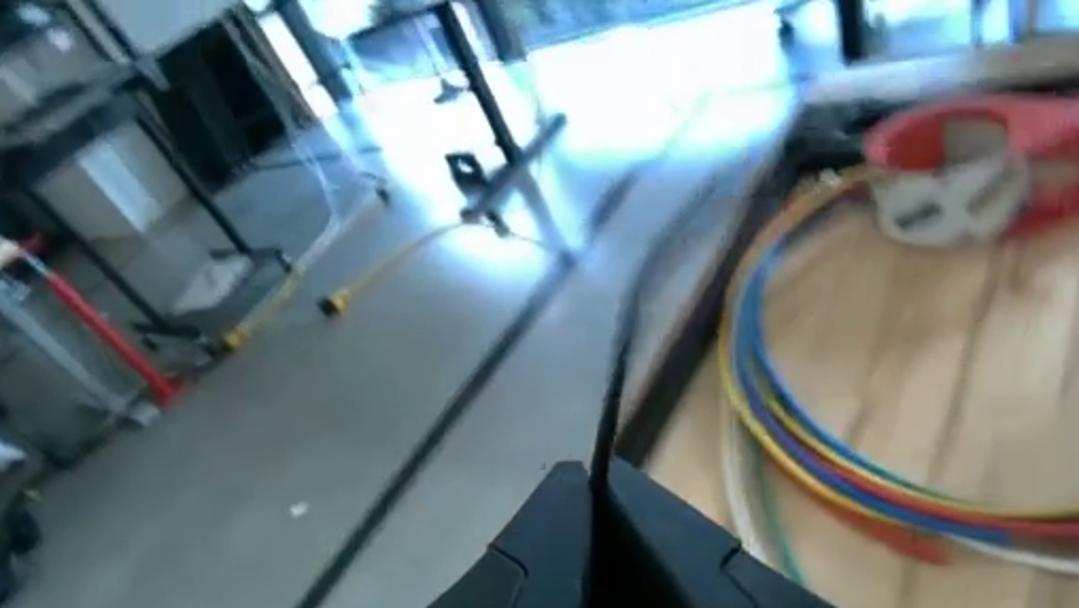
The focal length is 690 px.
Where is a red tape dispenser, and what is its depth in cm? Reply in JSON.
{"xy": [995, 164], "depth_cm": 39.1}
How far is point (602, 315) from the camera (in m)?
1.953
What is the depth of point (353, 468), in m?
1.900
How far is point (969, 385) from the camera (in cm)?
35.4
